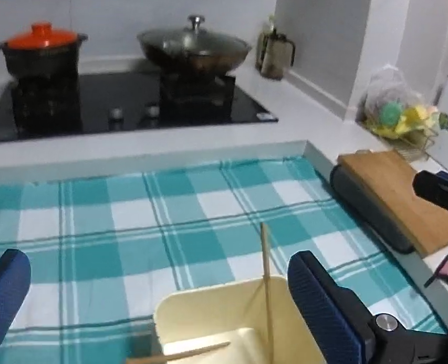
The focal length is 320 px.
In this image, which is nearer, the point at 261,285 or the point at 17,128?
the point at 261,285

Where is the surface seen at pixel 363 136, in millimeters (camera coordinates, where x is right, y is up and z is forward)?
(410, 124, 878)

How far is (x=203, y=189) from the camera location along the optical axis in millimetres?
660

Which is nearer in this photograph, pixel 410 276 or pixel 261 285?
pixel 261 285

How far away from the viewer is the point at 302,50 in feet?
3.51

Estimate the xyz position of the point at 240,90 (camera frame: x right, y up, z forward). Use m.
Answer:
(0.060, 0.284, 0.993)

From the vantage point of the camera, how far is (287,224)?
0.62 m

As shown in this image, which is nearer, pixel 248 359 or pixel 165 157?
pixel 248 359

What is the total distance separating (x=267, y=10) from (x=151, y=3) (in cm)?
46.6

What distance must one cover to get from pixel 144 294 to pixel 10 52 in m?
0.64

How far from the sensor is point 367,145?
0.83 meters

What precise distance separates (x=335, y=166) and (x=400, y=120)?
0.29m

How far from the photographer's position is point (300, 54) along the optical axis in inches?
42.90

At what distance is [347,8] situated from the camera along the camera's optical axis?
2.727 ft

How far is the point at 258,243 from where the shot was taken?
56.5 centimetres

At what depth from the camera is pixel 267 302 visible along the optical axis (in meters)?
0.37

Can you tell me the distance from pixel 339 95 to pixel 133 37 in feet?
2.36
